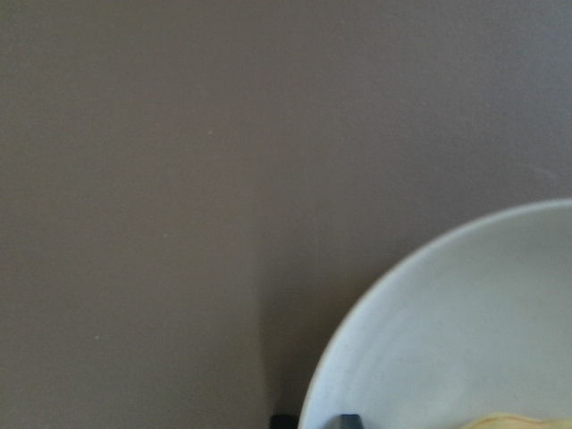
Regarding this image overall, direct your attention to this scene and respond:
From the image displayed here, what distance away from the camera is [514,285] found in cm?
14.0

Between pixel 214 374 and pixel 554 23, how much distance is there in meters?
0.18

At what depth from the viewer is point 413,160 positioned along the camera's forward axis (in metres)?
0.15

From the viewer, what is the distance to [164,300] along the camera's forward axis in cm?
14.3

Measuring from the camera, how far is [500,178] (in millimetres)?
154

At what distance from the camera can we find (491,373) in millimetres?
142

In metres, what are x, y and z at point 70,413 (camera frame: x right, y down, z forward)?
(-0.073, 0.066, 0.140)

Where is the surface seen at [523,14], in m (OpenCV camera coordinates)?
(0.090, -0.077, 0.157)

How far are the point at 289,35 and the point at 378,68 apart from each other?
35 millimetres

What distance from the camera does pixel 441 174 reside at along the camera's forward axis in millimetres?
152

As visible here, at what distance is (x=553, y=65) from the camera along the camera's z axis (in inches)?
6.17

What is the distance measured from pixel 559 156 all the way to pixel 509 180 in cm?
2.2

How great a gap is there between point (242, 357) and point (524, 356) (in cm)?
9.7

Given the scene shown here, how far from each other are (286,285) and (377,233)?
0.04 m

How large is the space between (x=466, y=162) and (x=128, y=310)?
0.13 m

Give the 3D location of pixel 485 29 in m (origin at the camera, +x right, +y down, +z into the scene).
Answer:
(0.075, -0.071, 0.155)

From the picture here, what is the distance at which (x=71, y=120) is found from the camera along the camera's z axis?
0.14 meters

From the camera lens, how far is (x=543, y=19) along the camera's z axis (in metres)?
0.16
